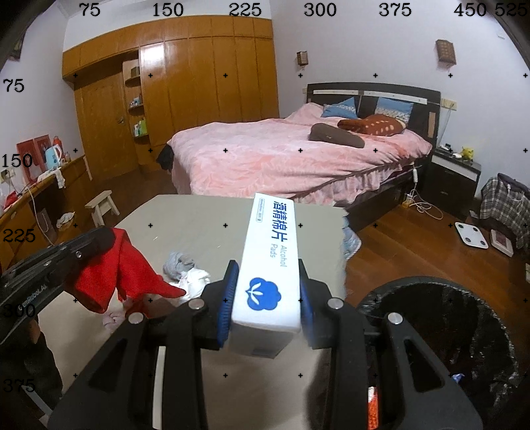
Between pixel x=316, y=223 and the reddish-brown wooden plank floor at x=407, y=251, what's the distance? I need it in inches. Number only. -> 35.5
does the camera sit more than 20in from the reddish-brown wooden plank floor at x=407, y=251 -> Yes
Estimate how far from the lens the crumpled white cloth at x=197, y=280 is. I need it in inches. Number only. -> 10.2
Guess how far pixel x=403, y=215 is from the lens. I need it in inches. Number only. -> 48.9
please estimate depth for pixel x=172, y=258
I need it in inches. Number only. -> 11.4
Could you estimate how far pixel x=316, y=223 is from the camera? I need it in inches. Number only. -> 16.6
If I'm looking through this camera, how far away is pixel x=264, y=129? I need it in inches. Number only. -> 61.3
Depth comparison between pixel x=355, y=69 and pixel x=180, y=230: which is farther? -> pixel x=355, y=69
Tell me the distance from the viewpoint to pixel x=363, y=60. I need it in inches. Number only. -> 63.5
